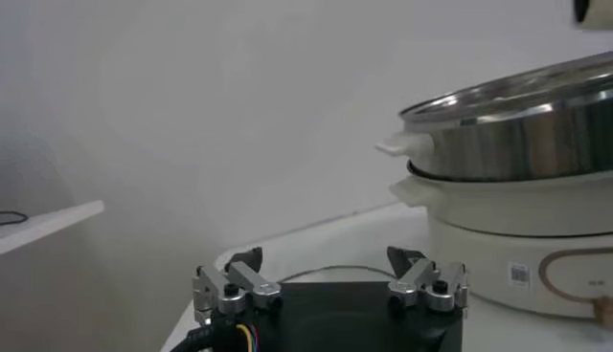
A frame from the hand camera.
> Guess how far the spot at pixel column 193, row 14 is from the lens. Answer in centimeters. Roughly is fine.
Approx. 63 cm.
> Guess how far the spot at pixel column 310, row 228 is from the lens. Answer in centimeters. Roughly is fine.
Approx. 72 cm.
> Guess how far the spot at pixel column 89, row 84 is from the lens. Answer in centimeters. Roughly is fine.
Approx. 65 cm.
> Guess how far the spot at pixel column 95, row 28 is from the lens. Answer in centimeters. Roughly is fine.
Approx. 63 cm.
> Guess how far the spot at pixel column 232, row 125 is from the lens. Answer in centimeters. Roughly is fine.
Approx. 68 cm.
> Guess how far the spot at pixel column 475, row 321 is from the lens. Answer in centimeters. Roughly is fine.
Approx. 33 cm.
